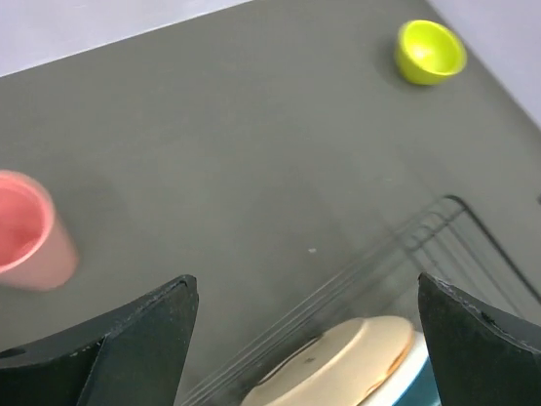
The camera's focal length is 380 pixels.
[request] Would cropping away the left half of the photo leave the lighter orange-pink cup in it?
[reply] no
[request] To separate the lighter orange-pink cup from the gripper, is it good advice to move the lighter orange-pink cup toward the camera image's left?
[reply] yes
